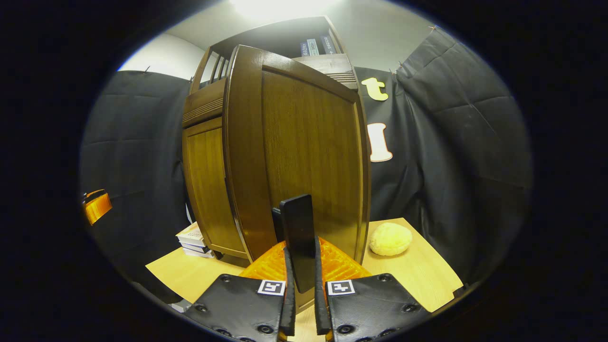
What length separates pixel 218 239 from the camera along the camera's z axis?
0.433 metres

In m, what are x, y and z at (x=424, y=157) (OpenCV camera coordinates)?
(0.800, -0.129, 0.787)

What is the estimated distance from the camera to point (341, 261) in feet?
0.295

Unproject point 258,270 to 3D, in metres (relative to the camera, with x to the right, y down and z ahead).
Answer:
(-0.030, 0.071, 0.078)

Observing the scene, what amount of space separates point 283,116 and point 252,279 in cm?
16.7

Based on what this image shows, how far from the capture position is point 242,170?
4.95 inches

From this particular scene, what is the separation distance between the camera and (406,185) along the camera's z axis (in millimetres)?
985

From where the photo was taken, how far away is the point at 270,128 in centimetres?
15.0

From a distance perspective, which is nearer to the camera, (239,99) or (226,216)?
(239,99)

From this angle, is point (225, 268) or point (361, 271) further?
point (225, 268)

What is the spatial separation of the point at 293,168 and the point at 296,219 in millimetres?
72

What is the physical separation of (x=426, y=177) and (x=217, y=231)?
45.81 inches

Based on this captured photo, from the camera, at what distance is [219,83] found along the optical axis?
13.28 inches

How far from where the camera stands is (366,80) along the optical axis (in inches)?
40.58

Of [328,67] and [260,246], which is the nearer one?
[260,246]

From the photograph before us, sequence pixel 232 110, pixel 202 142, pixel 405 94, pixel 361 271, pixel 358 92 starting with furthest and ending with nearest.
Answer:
pixel 405 94 → pixel 202 142 → pixel 358 92 → pixel 232 110 → pixel 361 271

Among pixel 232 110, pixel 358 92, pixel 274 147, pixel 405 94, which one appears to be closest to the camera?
pixel 232 110

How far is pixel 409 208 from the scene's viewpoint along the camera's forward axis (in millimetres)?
961

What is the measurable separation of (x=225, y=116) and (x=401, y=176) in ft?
3.981

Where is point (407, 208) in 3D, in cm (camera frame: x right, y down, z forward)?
(80.2, 30.1, 98.2)

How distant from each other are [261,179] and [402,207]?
123.0cm

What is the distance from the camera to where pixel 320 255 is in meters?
0.101

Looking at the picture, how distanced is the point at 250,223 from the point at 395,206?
120.1cm
